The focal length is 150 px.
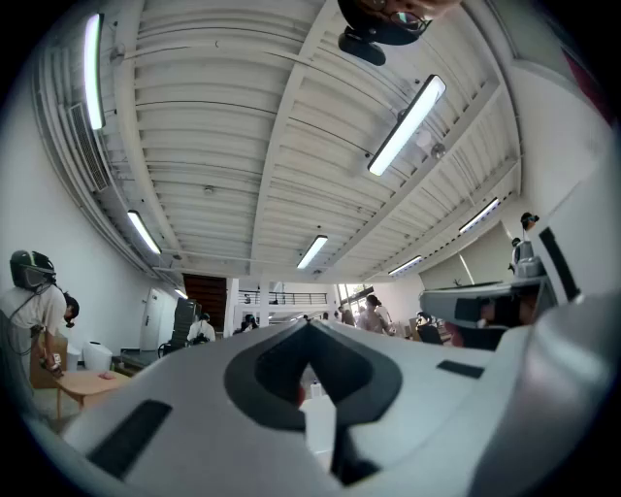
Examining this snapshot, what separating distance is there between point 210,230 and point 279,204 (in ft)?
4.550

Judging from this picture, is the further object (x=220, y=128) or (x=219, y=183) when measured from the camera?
(x=219, y=183)

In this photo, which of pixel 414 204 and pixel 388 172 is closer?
pixel 388 172

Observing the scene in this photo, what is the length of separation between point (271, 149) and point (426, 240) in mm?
3836

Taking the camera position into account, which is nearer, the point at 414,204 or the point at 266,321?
the point at 414,204

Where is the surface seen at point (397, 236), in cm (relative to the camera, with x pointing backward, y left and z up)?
(-304.4, -203.1, 27.9)

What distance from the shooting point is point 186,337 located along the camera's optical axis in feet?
7.790

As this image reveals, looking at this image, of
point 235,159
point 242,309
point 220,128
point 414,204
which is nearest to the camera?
point 220,128

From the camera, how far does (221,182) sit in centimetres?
159.7

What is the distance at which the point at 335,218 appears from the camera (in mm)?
2408

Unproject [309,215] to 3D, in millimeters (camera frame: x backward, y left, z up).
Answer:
(-2288, -10, 518)

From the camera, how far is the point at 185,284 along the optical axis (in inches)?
131.14

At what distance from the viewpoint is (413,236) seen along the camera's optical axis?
311.4 cm

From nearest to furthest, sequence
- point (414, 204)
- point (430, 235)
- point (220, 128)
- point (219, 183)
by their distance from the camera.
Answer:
point (220, 128), point (219, 183), point (414, 204), point (430, 235)

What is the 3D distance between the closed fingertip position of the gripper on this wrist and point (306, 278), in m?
4.255

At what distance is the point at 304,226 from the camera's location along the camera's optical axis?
2.500 metres

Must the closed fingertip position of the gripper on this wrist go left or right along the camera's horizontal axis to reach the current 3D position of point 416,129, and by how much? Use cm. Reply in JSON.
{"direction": "right", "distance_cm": 110.1}

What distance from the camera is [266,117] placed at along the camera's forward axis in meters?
1.088

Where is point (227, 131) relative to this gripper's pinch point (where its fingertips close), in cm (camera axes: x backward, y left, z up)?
(-100.9, 81.4, 122.3)

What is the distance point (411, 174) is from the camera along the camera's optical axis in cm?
170.8

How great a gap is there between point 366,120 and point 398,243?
2.950m

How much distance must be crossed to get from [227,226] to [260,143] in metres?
1.498

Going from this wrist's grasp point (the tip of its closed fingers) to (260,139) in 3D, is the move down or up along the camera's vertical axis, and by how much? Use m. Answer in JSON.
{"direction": "up", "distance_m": 1.173}

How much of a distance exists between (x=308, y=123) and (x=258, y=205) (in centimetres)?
112.3

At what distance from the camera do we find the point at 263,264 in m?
3.587

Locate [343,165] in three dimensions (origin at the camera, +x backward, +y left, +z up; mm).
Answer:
(-1609, -418, 1006)

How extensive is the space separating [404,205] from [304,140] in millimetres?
1969
